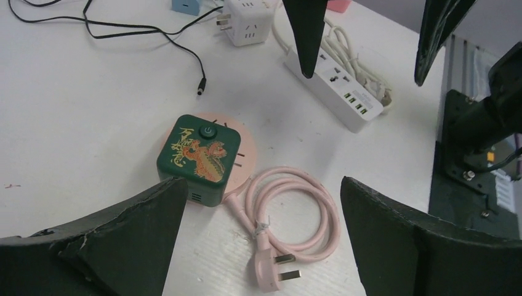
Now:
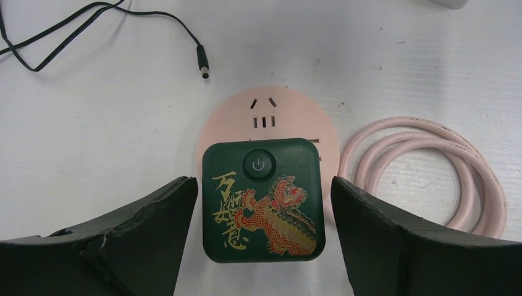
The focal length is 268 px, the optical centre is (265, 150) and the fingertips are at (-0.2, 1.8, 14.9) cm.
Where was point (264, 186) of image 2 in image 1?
[206, 141]
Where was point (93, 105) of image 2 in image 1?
[117, 76]
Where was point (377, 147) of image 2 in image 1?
[278, 180]
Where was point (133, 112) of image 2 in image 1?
[141, 92]
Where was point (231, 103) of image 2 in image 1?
[205, 115]
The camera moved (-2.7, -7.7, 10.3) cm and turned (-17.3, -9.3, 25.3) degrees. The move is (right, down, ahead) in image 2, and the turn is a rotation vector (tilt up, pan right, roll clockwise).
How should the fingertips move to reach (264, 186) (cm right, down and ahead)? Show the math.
Same point in image 1: (206, 141)
Lens distortion: small
Without the rotation = (206, 141) rotated by (17.3, 9.3, -25.3) degrees = (232, 78)
Shift in y = 78 - 186 = -108 px
Pixels from centre = 78 - 150 = -72 px
Depth = (focal length * move down - pixels from centre * move ahead) / shift = (268 * (-7.7) - (-72) * 10.3) / (-108) = (-2063.6 - (-741.6)) / (-108) = -1322 / (-108) = 12.2 cm
Right of the camera = (x - centre x) * depth / focal length = (264 - 265) * 12.2 / 268 = 0.0 cm
Down from the camera = (y - centre y) * depth / focal length = (186 - 150) * 12.2 / 268 = 1.6 cm
From the fingertips = (right, down, depth) - fingertips = (0.0, 1.6, 12.2) - (-0.2, 1.8, 14.9) = (0.2, -0.2, -2.7) cm
Would the fingertips close on that exact spot? no
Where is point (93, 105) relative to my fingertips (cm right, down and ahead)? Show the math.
Same point in image 1: (117, 76)
Lens distortion: small
Without the rotation = (117, 76) rotated by (17.3, 9.3, -25.3) degrees = (123, 58)
Shift in y = 58 - 105 = -47 px
Pixels from centre = 58 - 150 = -92 px
Depth = (focal length * move down - pixels from centre * move ahead) / shift = (268 * (-7.7) - (-92) * 10.3) / (-47) = (-2063.6 - (-947.6)) / (-47) = -1116 / (-47) = 23.7 cm
Right of the camera ~ -15.4 cm
Down from the camera ~ -3.9 cm
From the fingertips = (right, down, depth) - fingertips = (-15.4, -3.9, 23.7) - (-0.2, 1.8, 14.9) = (-15.2, -5.7, 8.8) cm
Would the fingertips close on that exact spot? no
